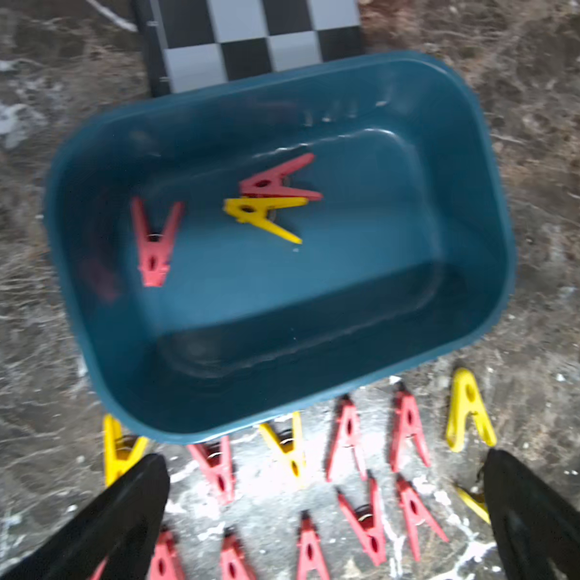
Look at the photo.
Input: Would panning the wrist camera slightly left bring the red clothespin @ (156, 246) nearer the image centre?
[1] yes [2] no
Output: 1
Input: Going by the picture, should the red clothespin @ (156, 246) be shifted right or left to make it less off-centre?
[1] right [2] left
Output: 1
